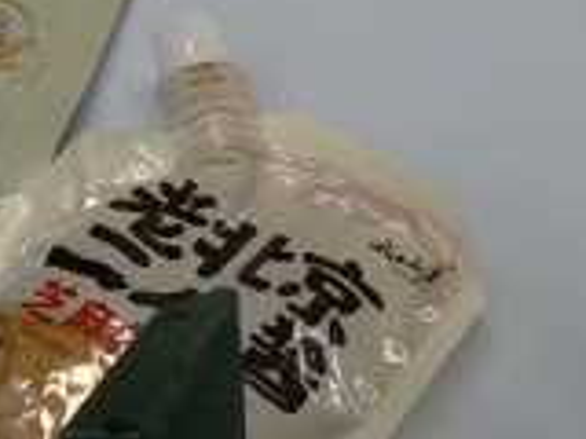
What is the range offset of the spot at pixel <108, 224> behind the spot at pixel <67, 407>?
Around 27 mm, I think.
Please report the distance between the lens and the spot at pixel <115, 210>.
I'd estimate 172 mm.
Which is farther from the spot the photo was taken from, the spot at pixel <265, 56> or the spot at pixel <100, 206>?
My answer is the spot at pixel <265, 56>.
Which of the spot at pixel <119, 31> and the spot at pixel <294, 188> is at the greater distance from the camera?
It's the spot at pixel <119, 31>.
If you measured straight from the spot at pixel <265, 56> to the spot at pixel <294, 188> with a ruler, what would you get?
Best guess: 52 mm.
